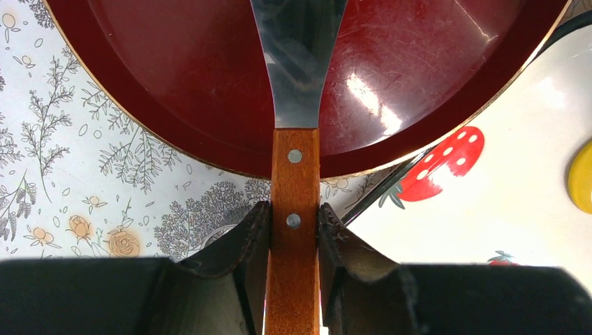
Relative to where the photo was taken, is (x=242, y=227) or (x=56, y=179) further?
(x=56, y=179)

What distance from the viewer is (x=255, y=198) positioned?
8.86 inches

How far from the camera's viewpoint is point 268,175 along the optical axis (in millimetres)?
192

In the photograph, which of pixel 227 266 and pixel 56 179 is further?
pixel 56 179

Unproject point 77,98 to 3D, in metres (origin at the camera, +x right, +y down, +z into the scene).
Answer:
(-0.158, -0.052, 0.213)

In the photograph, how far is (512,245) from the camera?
0.217 m

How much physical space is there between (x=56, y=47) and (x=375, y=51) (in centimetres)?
21.5

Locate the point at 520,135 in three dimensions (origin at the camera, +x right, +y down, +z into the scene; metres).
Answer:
(0.146, -0.023, 0.194)

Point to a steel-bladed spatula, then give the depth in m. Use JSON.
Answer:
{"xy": [297, 63], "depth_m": 0.130}

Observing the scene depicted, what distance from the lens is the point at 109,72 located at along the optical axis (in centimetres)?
18.8

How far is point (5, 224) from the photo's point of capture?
0.822ft

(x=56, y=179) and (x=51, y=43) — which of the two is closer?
(x=51, y=43)

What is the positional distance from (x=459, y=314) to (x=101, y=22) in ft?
0.795

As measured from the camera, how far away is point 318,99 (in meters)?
0.134

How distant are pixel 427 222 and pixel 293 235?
5.08 inches

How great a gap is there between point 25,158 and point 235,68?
18.4 cm

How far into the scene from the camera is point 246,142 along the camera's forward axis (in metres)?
0.207

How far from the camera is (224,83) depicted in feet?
0.652
